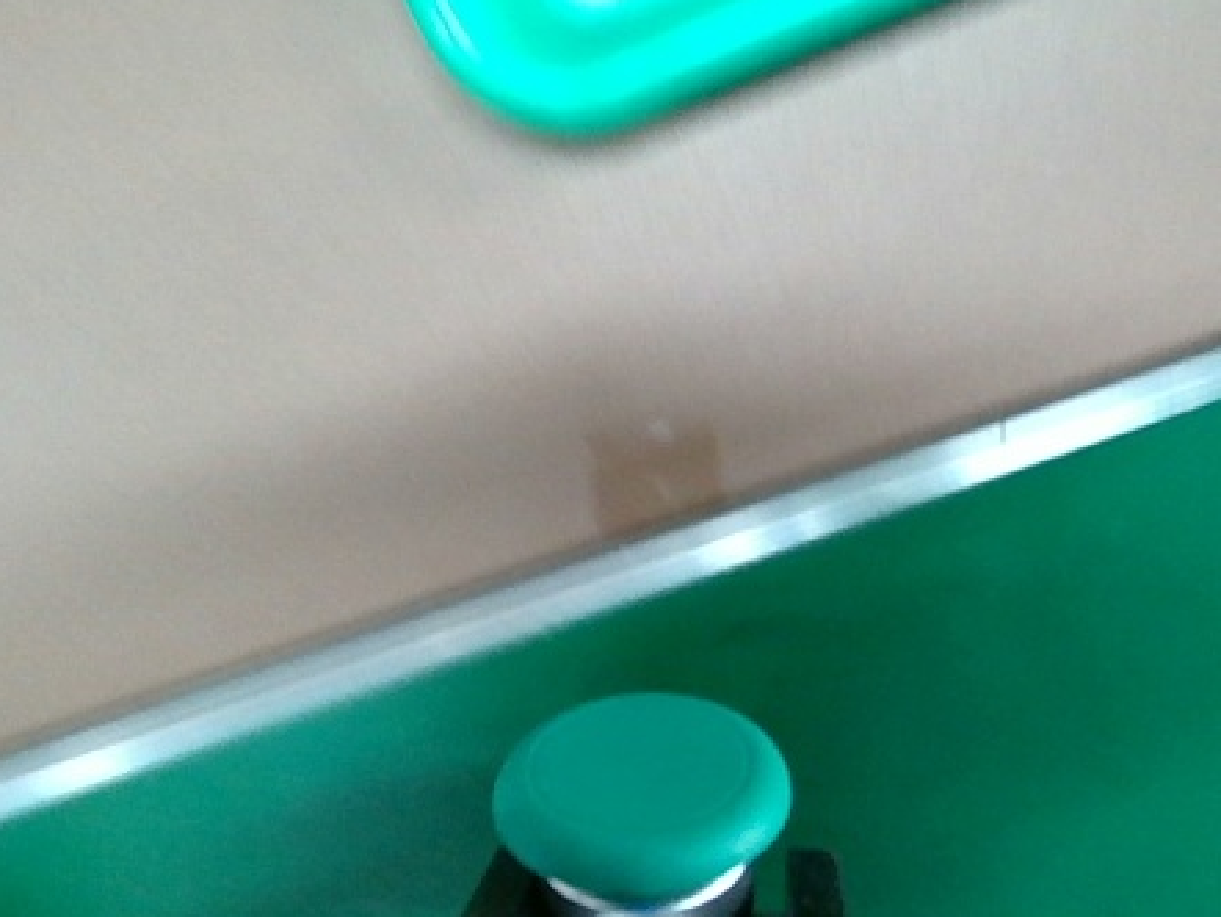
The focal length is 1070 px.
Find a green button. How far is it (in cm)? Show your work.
Pixel: (633, 799)
Opposite edges: (517, 858), (764, 734)
Span in pixels = sqrt((764 - 517)^2 + (858 - 734)^2) = 276 px
True span: about 3.7 cm
Distance = focal length * true span / span in pixels = 1070 * 3.7 / 276 = 14.3 cm
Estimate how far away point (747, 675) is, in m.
0.177
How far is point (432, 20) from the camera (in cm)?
19.1
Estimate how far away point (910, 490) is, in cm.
17.1
